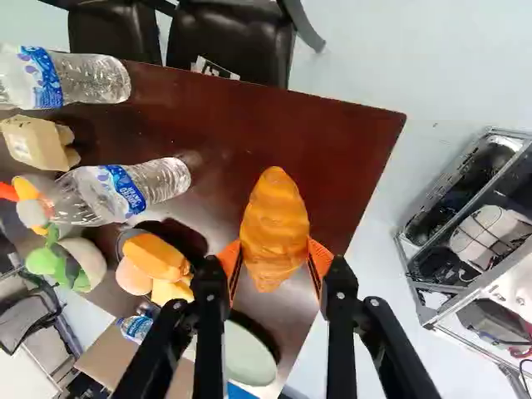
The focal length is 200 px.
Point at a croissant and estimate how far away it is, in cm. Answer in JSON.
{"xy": [274, 228], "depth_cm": 16.5}
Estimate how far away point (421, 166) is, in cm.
87.0
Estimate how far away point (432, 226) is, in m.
0.845
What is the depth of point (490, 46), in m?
0.654
